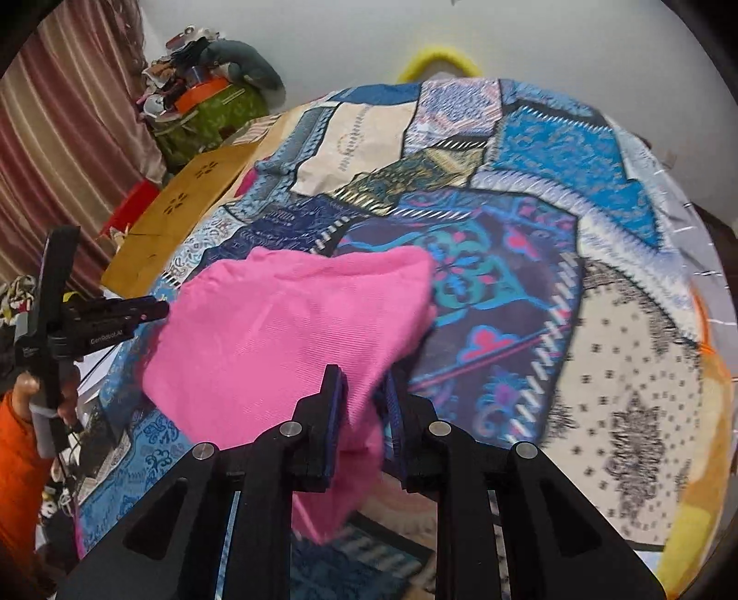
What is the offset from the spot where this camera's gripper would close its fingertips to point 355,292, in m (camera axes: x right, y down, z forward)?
(-0.004, -0.044, 0.033)

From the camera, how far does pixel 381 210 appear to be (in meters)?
0.302

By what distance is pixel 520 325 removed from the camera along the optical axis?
0.537ft

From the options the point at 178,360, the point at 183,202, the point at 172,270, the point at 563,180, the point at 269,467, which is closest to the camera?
the point at 269,467

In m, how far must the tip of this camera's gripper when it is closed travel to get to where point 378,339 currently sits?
0.023

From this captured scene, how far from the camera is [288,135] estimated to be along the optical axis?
51.1cm

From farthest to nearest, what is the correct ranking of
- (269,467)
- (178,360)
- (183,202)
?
(183,202) > (178,360) > (269,467)

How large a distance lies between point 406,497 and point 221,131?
51.22 inches

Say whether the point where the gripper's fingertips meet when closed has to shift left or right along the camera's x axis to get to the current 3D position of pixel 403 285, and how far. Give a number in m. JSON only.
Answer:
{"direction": "right", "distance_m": 0.022}

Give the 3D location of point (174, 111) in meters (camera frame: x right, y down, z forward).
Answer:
(-0.983, -1.029, 0.992)

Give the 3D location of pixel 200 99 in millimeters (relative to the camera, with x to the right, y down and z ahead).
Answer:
(-769, -993, 936)

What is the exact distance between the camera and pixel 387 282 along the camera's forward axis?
0.524ft

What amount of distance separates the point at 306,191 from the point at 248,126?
709mm

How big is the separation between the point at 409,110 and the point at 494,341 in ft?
1.630

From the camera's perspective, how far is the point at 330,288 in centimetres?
17.1

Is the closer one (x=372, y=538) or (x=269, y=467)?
(x=269, y=467)

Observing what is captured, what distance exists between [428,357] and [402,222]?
128 mm

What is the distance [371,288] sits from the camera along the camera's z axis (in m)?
0.161

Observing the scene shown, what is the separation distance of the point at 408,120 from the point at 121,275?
0.717 m

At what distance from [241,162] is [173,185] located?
0.879 feet

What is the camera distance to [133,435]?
0.187 meters

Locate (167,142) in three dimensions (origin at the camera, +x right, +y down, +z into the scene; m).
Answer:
(-1.128, -0.958, 1.171)

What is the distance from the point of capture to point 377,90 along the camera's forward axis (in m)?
0.546

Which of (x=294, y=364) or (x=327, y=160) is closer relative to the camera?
(x=294, y=364)

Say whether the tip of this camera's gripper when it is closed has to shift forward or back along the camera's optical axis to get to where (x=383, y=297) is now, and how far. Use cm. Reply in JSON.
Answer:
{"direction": "forward", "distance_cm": 2.4}

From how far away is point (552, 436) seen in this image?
0.436 feet

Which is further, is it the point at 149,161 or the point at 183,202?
the point at 149,161
